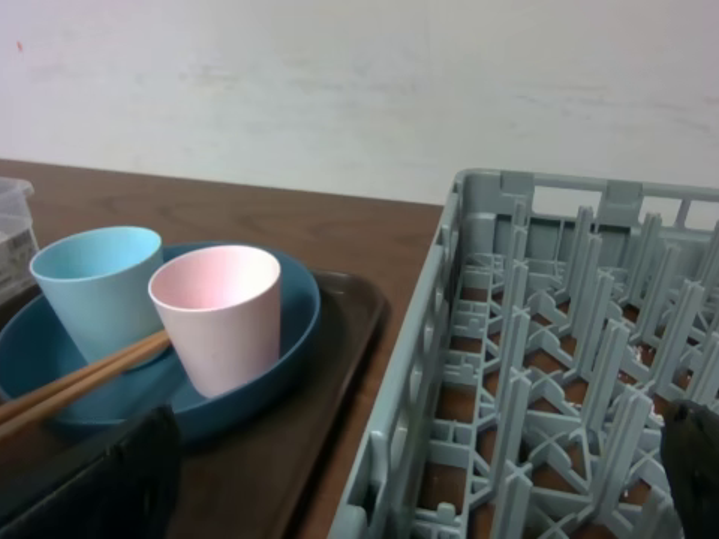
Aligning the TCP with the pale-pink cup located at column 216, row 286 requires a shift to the left.
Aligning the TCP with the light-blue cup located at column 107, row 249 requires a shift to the left.
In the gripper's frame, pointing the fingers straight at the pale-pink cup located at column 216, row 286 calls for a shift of 13cm to the left and 8cm down.
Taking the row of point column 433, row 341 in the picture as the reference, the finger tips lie below it.
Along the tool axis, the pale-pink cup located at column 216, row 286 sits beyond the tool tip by 22cm.
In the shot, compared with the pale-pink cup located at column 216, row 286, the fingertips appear lower.
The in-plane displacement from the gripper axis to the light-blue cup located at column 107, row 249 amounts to 22cm to the left and 6cm down.
